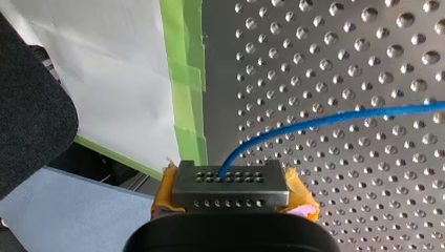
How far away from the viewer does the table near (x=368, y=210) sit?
Approximately 0.303 meters.

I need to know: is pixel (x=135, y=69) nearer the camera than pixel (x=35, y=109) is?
yes

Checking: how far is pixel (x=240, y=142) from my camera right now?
Close to 0.334 meters.

